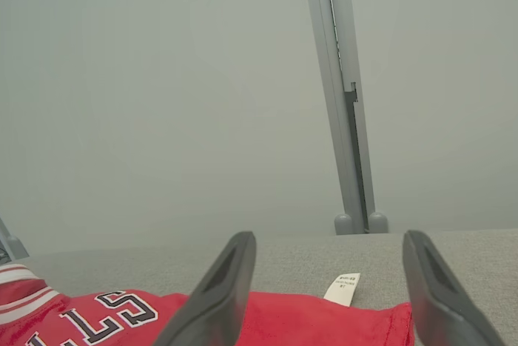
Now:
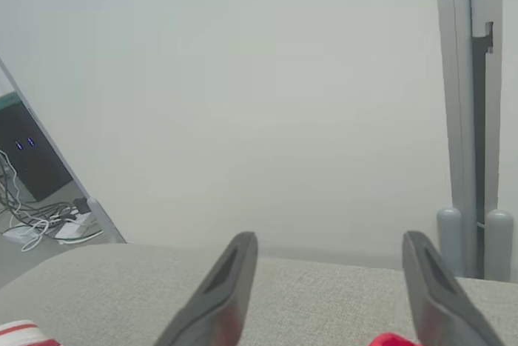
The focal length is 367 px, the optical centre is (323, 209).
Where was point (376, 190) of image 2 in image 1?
[287, 205]
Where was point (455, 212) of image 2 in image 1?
[347, 217]
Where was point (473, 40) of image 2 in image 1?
[345, 93]
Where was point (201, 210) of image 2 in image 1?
[130, 238]
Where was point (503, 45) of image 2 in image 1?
[363, 96]
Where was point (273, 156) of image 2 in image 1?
[201, 183]
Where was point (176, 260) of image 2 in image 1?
[127, 248]
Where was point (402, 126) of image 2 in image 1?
[302, 153]
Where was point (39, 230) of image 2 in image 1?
out of view
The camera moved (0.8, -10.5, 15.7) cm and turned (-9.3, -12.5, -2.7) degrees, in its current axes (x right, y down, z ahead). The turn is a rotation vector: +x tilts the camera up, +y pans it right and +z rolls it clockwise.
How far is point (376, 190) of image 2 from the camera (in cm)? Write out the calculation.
Match in image 1: (287, 205)
Lens distortion: small
Corrected for the turn = (287, 205) rotated by (9.3, 12.5, 2.7) degrees = (369, 145)
Shift in y = 145 - 190 = -45 px
Pixels from centre = 145 - 209 = -64 px
Depth = (focal length × move down - pixels from centre × move ahead) / shift = (367 × (-10.5) - (-64) × 15.7) / (-45) = (-3853.5 - (-1004.8)) / (-45) = -2848.7 / (-45) = 63.3 cm
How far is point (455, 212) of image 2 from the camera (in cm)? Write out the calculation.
Match in image 1: (347, 217)
Lens distortion: small
Corrected for the turn = (347, 217) rotated by (9.3, 12.5, 2.7) degrees = (432, 159)
Shift in y = 159 - 212 = -53 px
Pixels from centre = 159 - 209 = -50 px
Depth = (focal length × move down - pixels from centre × move ahead) / shift = (367 × (-10.5) - (-50) × 15.7) / (-53) = (-3853.5 - (-785)) / (-53) = -3068.5 / (-53) = 57.9 cm
